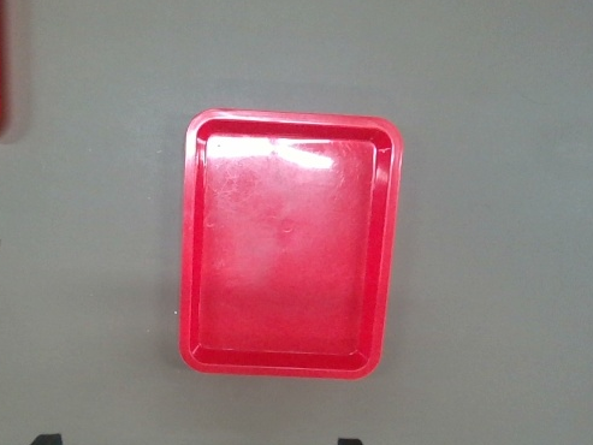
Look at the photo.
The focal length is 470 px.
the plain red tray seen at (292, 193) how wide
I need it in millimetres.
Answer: Somewhere near 260 mm.
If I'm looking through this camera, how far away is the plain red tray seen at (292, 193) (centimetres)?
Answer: 59.7 cm or so.
